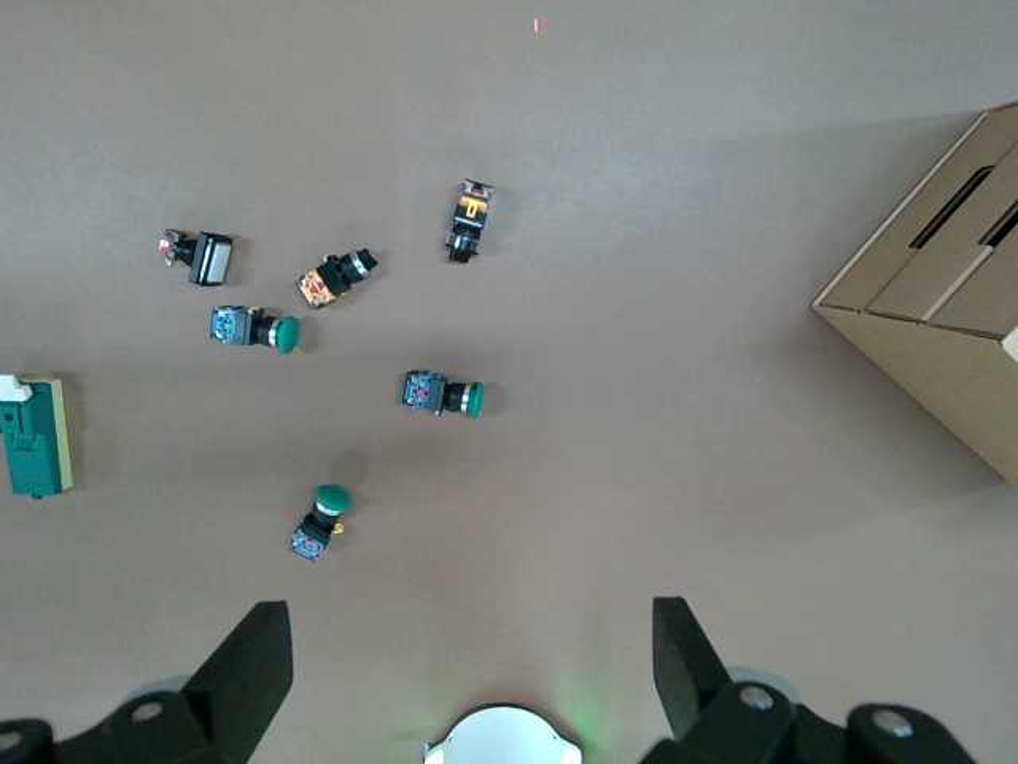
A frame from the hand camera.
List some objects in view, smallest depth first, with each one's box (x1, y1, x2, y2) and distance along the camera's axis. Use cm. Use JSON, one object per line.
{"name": "brown cardboard box", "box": [813, 103, 1018, 482], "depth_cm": 47.1}
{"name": "small bottle", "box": [210, 306, 301, 355], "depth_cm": 60.1}
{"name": "small bottle", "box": [402, 369, 484, 419], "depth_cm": 61.7}
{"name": "small bottle", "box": [291, 485, 352, 562], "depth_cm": 65.2}

